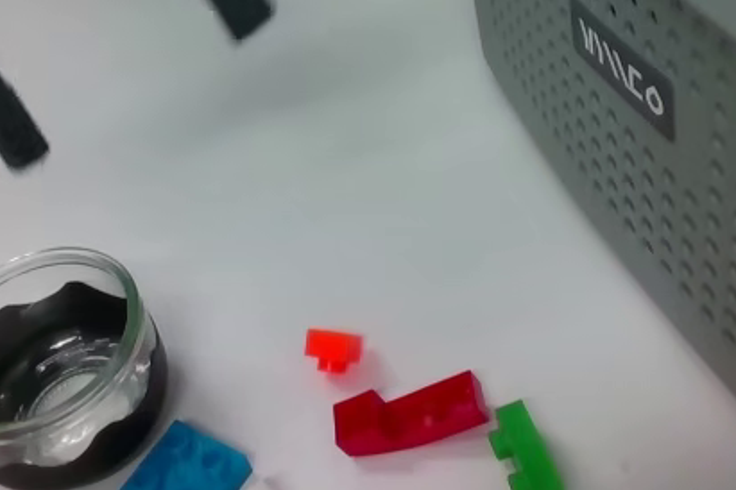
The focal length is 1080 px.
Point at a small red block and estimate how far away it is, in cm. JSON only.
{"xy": [337, 351], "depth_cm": 37.7}
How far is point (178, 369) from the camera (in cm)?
39.8
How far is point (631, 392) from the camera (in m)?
0.356
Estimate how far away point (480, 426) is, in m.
0.357
